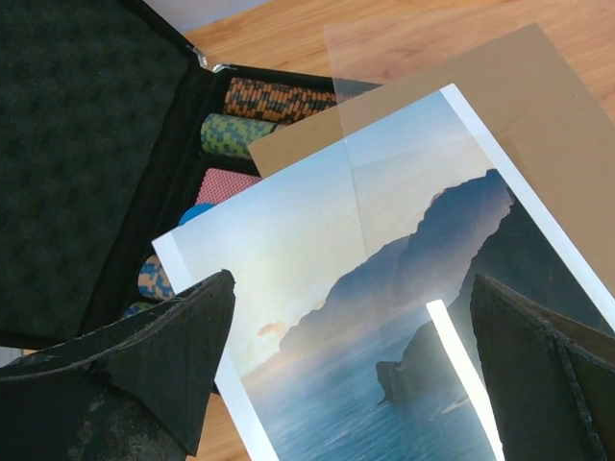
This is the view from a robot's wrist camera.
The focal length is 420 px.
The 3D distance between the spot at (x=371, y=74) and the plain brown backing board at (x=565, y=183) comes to 9 inches.
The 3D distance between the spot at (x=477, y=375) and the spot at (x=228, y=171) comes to 11 inches.
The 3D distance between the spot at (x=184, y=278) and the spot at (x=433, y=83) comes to 11 inches.
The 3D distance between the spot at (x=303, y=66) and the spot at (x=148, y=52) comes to 6 inches.
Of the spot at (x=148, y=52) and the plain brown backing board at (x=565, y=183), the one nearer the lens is the plain brown backing board at (x=565, y=183).
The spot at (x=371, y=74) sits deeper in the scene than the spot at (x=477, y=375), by 5 inches.
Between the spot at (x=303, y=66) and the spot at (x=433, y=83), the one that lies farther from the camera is the spot at (x=303, y=66).
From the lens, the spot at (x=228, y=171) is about 17 inches away.
